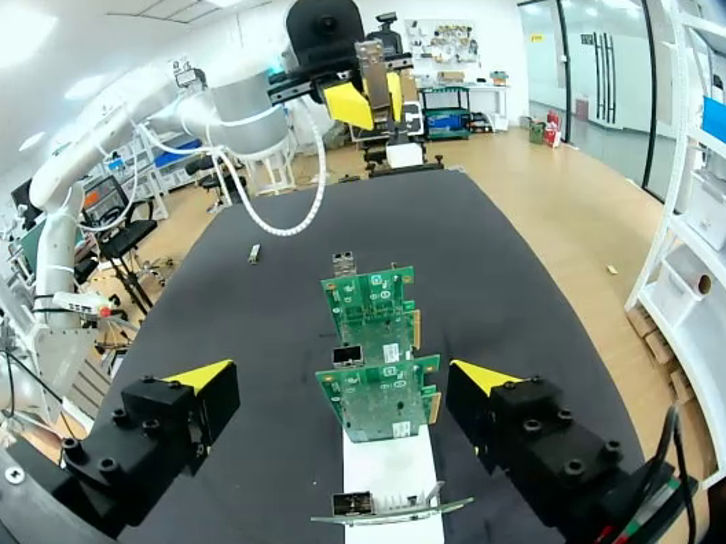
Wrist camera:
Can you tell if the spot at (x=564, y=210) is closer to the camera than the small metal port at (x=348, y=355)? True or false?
false
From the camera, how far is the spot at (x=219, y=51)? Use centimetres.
265.6 cm
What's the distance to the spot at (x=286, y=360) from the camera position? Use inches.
13.0 in
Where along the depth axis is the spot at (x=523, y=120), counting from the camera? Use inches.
142.2 in
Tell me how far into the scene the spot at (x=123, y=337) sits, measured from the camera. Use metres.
0.984 m
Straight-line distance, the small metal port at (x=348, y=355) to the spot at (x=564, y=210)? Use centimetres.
228.3 cm
